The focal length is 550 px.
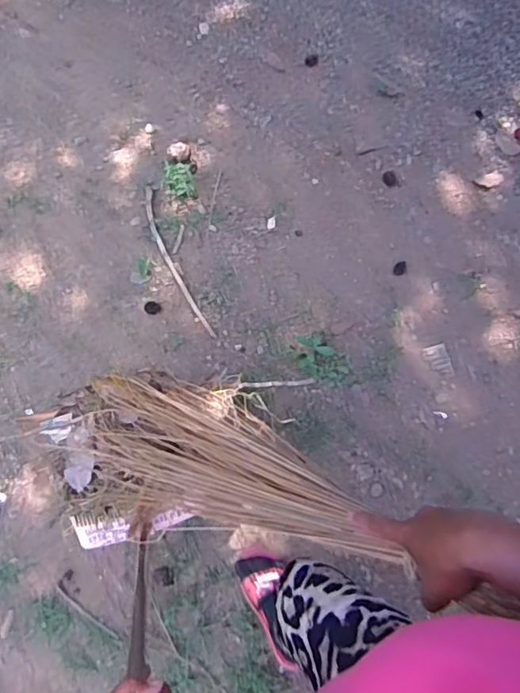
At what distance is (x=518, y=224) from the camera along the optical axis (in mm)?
1662

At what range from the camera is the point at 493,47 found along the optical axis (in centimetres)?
191.3

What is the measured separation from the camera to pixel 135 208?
5.357ft

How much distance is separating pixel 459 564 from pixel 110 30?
79.90 inches

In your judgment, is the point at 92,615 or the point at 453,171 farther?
the point at 453,171

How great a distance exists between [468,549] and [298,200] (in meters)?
1.358

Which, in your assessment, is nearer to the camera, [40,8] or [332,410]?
[332,410]

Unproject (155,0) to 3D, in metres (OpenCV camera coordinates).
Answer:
(-0.368, -1.222, 1.951)

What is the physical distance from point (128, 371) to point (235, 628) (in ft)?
2.168

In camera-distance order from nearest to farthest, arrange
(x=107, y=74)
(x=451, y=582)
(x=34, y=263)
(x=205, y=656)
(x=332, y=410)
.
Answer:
(x=451, y=582)
(x=205, y=656)
(x=332, y=410)
(x=34, y=263)
(x=107, y=74)

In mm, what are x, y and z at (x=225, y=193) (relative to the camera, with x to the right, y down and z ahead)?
(-104, -461, 1668)

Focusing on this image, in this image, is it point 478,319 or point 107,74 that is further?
point 107,74

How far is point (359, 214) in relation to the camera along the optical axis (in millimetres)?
1649

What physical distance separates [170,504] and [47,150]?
4.234 ft

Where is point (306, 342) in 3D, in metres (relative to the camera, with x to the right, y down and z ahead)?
(0.123, -0.009, 1.463)

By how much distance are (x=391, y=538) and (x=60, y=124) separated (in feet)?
5.508

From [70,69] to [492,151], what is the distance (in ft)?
4.609

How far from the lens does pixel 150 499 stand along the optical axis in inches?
36.79

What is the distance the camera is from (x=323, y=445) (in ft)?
4.631

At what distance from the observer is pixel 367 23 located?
1.914 m

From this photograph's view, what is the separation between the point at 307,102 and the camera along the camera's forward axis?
1.799 metres

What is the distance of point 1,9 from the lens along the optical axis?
1941 millimetres

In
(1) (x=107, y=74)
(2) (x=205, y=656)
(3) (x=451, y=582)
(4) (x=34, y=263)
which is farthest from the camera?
(1) (x=107, y=74)
